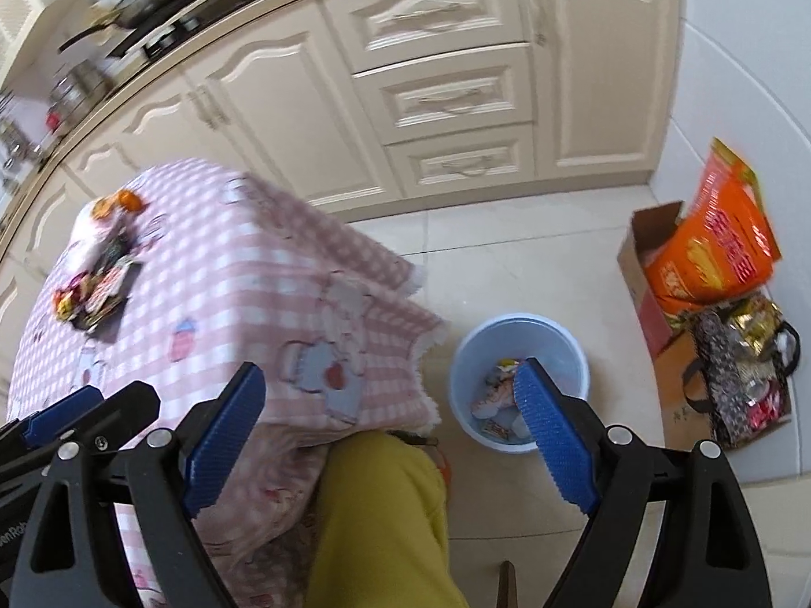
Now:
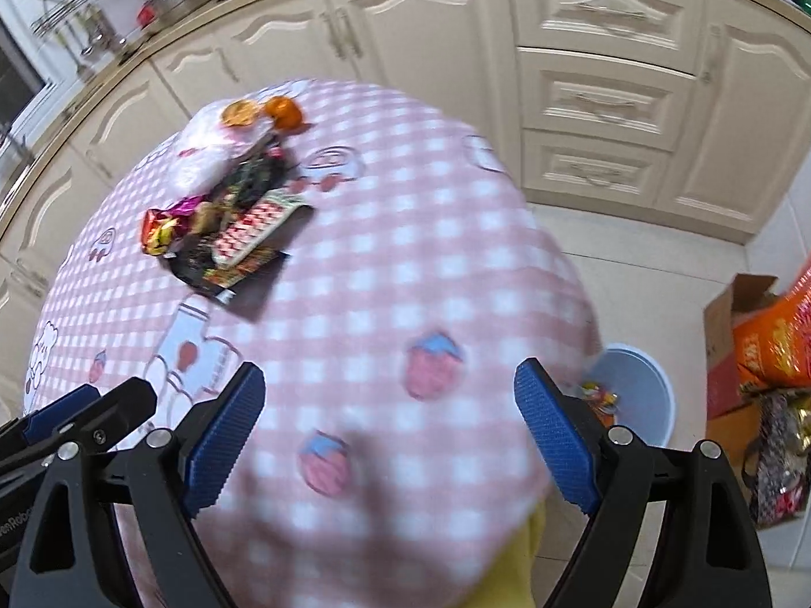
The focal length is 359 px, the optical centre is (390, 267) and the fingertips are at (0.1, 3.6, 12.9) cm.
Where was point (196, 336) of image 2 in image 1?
[89, 364]
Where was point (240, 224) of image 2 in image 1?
[101, 284]
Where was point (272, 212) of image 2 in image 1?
[117, 271]
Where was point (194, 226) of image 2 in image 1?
[81, 293]
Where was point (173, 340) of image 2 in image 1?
[79, 372]
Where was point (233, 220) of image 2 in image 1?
[98, 283]
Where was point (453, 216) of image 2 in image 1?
[205, 242]
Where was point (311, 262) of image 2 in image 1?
[138, 298]
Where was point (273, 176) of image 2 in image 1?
[121, 247]
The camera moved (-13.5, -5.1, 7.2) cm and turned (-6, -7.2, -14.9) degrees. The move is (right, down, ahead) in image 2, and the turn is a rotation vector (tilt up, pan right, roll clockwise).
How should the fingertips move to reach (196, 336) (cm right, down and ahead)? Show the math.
Match in image 1: (89, 364)
Lens distortion: large, but it has little effect on this depth
Without the rotation = (89, 364) rotated by (6, 7.2, 14.9) degrees = (153, 252)
Shift in y = 252 - 336 = -84 px
Pixels from centre = 252 - 267 = -15 px
Depth = (focal length × move down - pixels from centre × move ahead) / shift = (359 × (-5.1) - (-15) × 7.2) / (-84) = (-1830.9 - (-108)) / (-84) = -1722.9 / (-84) = 20.5 cm
Right of the camera ≈ -12.6 cm
Down from the camera ≈ 4.5 cm
Offset = (right, down, depth) - fingertips = (-12.6, 4.5, 20.5) - (0.1, 3.6, 12.9) = (-12.7, 0.9, 7.6) cm
Between the fingers? no
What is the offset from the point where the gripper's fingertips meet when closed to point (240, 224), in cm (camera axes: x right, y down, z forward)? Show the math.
Match in image 1: (101, 284)
Lens distortion: too large to triangulate
Depth by eye ≈ 21.0 cm
Right of the camera ≈ -9.4 cm
Down from the camera ≈ -2.7 cm
Offset = (right, down, depth) - fingertips = (-9.4, -2.7, 21.0) - (0.1, 3.6, 12.9) = (-9.5, -6.3, 8.1) cm
Between the fingers? no
